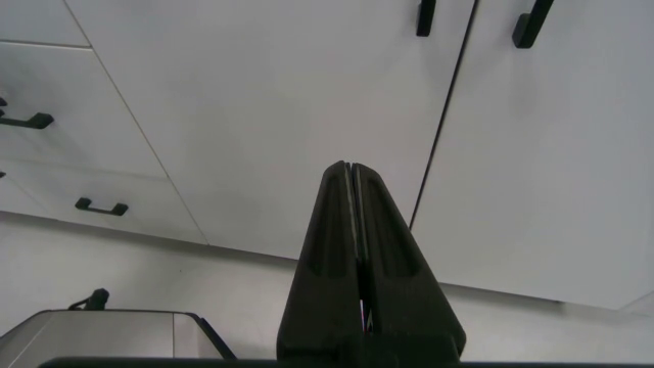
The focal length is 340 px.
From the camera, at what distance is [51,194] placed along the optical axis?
0.64 metres

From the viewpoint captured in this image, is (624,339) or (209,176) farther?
(624,339)

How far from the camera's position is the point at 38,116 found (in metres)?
0.46

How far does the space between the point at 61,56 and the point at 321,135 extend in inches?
12.32

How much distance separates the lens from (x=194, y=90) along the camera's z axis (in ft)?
1.27

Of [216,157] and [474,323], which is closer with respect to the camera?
[216,157]

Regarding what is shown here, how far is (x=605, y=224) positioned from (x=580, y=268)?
0.11 meters

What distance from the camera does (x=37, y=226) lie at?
84.1cm

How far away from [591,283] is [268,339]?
22.83 inches

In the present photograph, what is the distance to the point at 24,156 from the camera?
55.7 cm

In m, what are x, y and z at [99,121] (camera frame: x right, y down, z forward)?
(-0.311, -0.087, 0.453)

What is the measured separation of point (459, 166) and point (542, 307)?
1.626 ft

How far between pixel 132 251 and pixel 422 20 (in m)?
0.80

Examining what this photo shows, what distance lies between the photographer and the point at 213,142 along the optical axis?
449 mm

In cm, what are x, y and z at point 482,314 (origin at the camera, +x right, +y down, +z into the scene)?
(32.2, 26.9, 68.9)

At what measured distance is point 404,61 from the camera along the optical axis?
0.32m

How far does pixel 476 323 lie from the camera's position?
0.68m

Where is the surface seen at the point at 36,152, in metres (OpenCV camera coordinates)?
(-0.475, -0.052, 0.540)

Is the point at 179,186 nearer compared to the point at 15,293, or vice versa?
the point at 179,186

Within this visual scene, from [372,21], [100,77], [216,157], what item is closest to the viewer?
[372,21]

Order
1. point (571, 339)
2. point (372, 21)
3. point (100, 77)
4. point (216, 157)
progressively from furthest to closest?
point (571, 339) → point (216, 157) → point (100, 77) → point (372, 21)

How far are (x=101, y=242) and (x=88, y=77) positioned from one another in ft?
1.81

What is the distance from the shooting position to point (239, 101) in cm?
38.9
